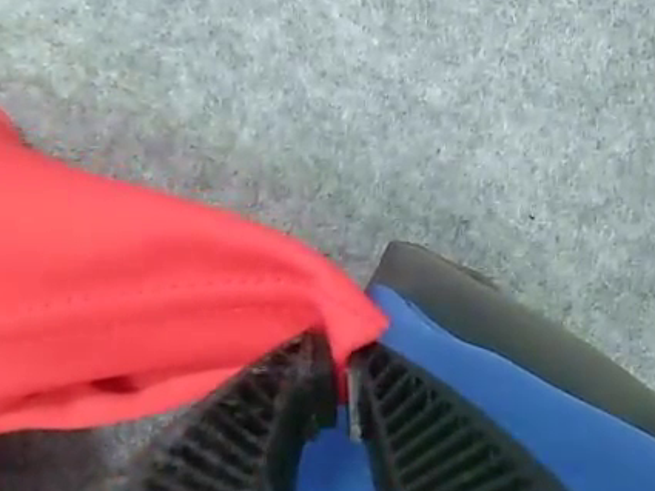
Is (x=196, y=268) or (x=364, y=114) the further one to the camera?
(x=364, y=114)

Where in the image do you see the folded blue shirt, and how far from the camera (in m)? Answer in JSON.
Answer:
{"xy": [609, 473], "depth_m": 0.156}

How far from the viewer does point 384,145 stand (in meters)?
0.207

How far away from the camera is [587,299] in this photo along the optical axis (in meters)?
0.218

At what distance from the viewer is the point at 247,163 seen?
0.653 feet

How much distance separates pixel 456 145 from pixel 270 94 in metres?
0.058

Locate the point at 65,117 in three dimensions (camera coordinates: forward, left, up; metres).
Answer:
(0.190, 0.068, 0.033)

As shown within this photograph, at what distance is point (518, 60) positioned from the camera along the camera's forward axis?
0.216 meters

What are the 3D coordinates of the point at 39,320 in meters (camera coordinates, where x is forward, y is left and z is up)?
(0.145, 0.058, -0.015)

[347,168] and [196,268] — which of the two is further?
[347,168]

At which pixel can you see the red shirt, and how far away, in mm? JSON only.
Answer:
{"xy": [67, 314], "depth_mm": 146}

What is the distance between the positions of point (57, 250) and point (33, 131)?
0.059 meters

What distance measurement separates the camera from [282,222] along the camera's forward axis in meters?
0.200

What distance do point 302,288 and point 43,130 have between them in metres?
0.090

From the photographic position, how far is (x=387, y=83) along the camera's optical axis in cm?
20.8

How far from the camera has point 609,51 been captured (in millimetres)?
222

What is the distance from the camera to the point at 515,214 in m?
0.214

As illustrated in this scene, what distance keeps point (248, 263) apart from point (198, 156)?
6.1cm
